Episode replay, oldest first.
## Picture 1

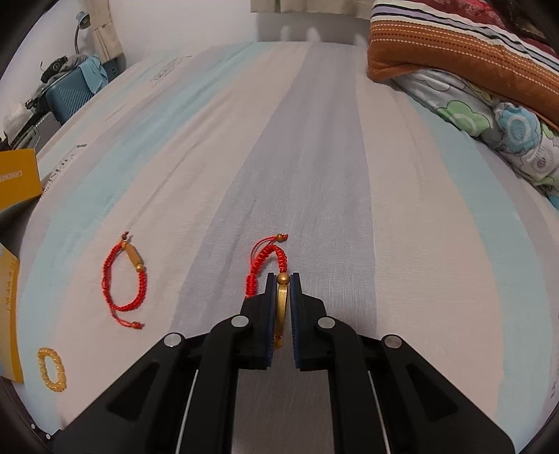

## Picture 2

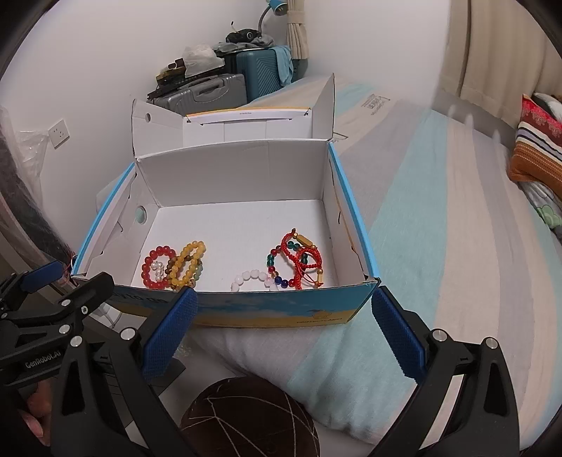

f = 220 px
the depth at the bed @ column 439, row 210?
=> I'd estimate 382 mm.
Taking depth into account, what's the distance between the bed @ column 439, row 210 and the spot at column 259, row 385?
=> ~462 mm
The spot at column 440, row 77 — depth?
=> The depth is 681 mm.
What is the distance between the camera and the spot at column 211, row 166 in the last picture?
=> I'd say 329 mm.
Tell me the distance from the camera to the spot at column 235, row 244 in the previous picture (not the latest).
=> 175 mm from the camera.
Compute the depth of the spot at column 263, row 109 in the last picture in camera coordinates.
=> Somewhere near 491 mm.
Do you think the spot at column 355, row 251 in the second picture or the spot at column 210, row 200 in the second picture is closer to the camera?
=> The spot at column 355, row 251 in the second picture, by the look of it.
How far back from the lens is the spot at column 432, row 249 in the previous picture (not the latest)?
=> It's roughly 171 mm from the lens.
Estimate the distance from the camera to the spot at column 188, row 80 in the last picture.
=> It's roughly 719 mm from the lens.
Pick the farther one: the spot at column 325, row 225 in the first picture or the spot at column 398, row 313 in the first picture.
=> It would be the spot at column 325, row 225 in the first picture.
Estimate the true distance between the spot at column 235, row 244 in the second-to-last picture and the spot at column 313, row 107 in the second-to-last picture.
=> Somewhere around 291 mm.
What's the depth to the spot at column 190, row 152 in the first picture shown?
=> Estimated at 258 mm.
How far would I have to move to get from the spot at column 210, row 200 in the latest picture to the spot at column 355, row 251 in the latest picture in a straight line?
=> It comes to 283 mm.
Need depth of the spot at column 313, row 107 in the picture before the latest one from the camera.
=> It's about 333 mm away.
